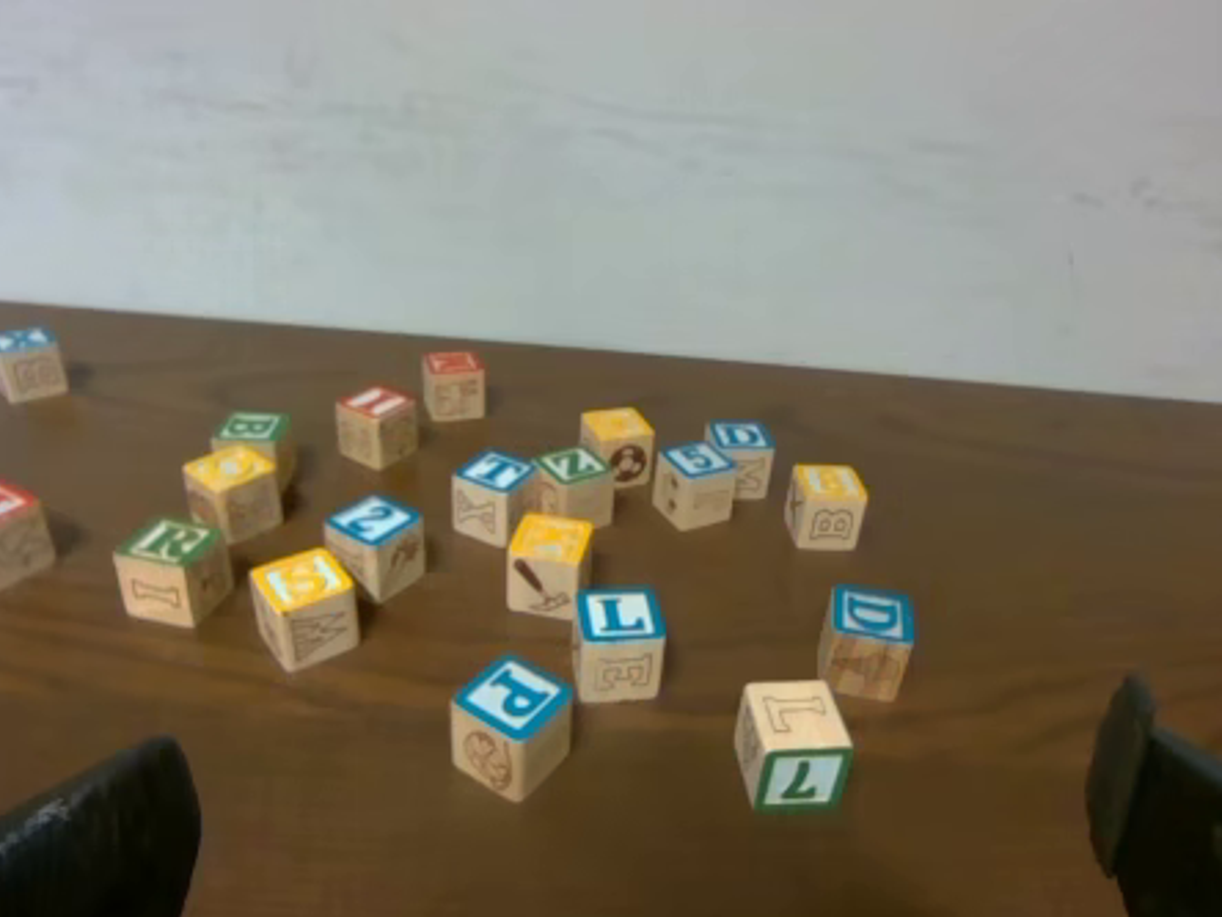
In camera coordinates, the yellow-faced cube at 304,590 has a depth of 33.0 cm.
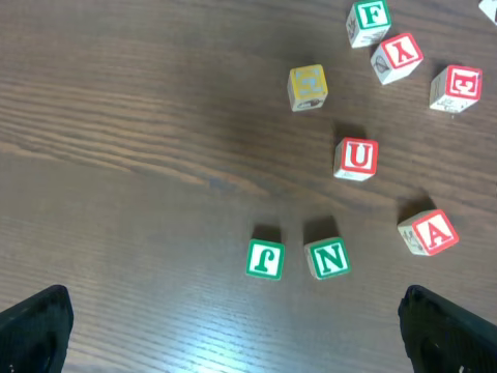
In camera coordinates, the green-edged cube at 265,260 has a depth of 28.6 cm.
